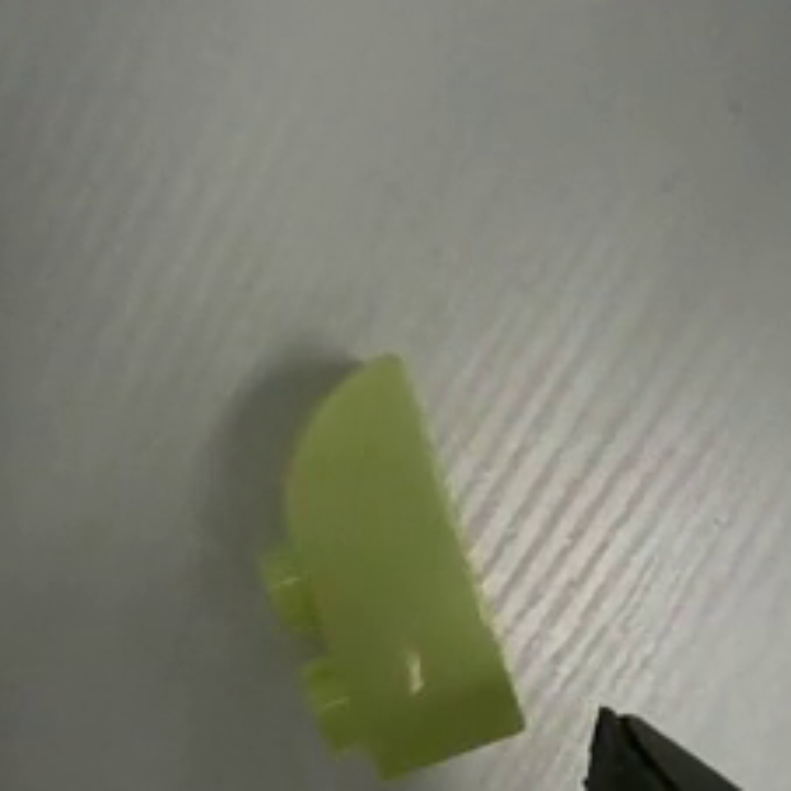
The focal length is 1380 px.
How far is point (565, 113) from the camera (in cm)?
18.5
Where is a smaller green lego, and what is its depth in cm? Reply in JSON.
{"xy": [411, 684], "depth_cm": 16.1}
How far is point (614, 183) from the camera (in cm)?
18.7
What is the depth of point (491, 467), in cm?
19.0
